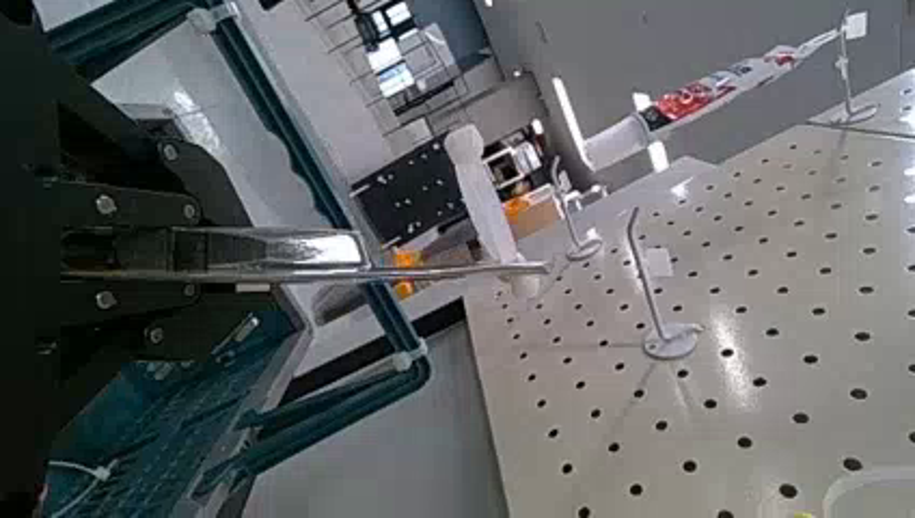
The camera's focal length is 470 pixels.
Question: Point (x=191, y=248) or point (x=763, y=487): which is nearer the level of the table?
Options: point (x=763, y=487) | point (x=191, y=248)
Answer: point (x=763, y=487)

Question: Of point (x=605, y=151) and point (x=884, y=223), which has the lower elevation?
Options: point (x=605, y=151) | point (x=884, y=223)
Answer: point (x=884, y=223)

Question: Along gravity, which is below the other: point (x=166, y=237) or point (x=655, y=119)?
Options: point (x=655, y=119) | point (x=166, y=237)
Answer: point (x=655, y=119)

